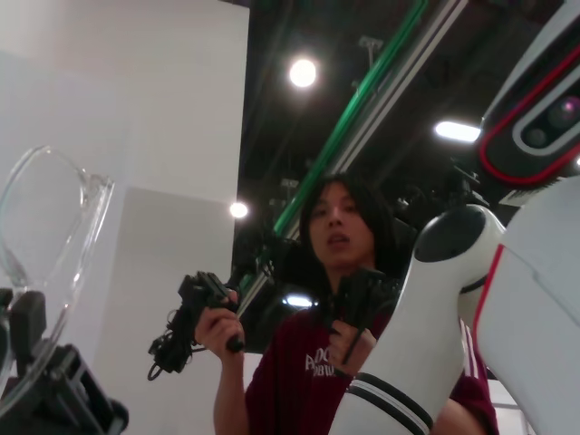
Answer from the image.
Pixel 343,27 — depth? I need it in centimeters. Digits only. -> 352.0
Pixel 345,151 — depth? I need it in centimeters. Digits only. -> 382.9
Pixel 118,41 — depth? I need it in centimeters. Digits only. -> 211.1
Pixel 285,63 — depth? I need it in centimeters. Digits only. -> 384.4
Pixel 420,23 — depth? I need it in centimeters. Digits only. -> 307.4
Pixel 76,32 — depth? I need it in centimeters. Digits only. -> 206.1
